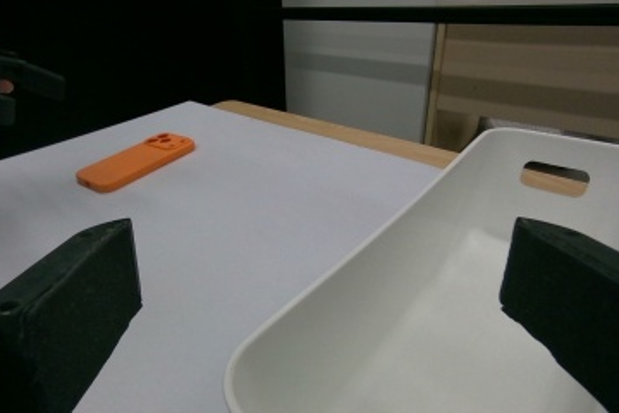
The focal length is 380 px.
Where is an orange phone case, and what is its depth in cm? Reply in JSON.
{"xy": [109, 174], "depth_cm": 45.9}
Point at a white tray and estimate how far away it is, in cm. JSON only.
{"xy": [396, 339], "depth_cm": 23.4}
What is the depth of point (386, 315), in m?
0.223
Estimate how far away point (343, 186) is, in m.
0.412
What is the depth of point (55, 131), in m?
1.047
